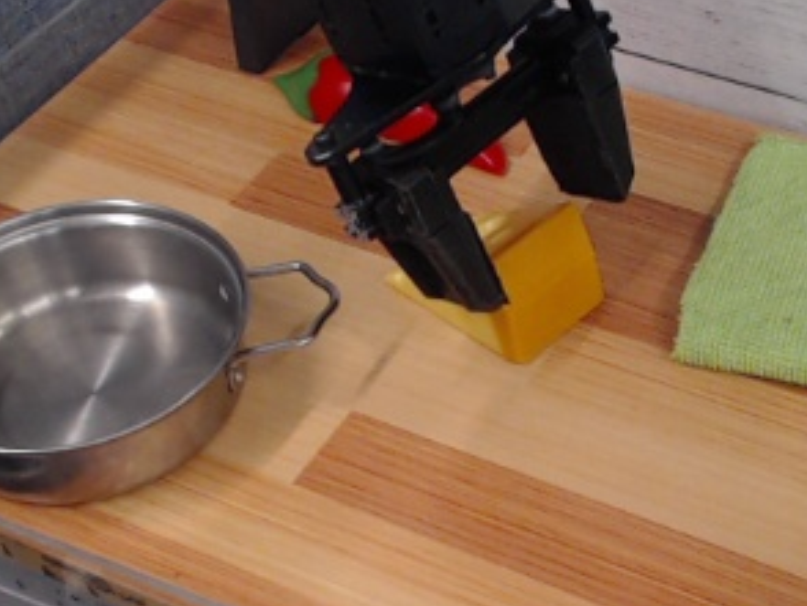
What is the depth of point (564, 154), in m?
0.493
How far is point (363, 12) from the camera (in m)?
0.436
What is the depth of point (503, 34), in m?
0.444
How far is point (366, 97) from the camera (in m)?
0.439
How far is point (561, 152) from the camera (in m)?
0.493
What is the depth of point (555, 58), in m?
0.464
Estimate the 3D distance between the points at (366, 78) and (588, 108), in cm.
6.3
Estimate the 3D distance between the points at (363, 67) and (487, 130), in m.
0.038
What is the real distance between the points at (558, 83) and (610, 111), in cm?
1.7
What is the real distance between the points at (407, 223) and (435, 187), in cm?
1.2
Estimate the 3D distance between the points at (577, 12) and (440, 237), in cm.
8.3
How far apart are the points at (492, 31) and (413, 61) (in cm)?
2.3
